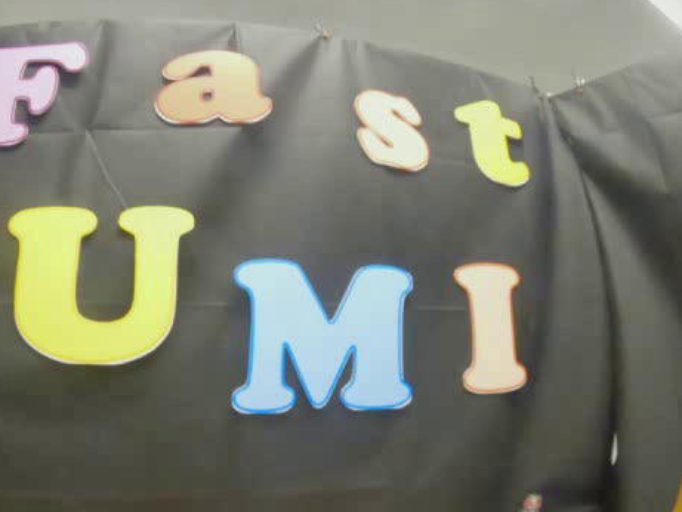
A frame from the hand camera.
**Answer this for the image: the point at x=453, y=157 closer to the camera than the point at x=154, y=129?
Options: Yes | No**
No

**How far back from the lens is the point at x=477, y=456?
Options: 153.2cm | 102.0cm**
102.0cm

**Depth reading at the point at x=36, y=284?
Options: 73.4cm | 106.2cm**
73.4cm

